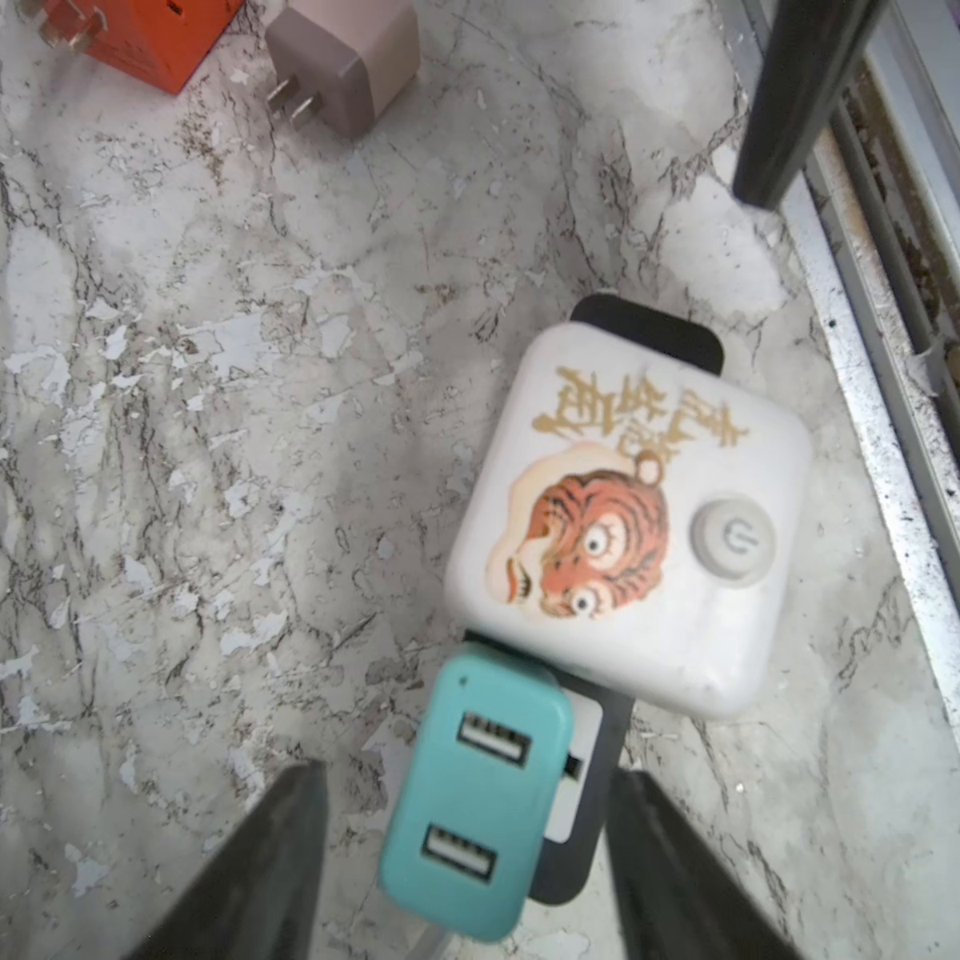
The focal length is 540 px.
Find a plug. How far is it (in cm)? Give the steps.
Pixel: (345, 51)
Endpoints: (275, 68), (418, 68)
Size in pixels = 418 − 275 = 143 px
Real size ≈ 5.6 cm
Depth = focal length × real size / size in pixels = 540 × 5.6 / 143 = 21.1 cm
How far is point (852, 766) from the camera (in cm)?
16.8
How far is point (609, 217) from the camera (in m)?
0.212
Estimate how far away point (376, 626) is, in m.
0.179
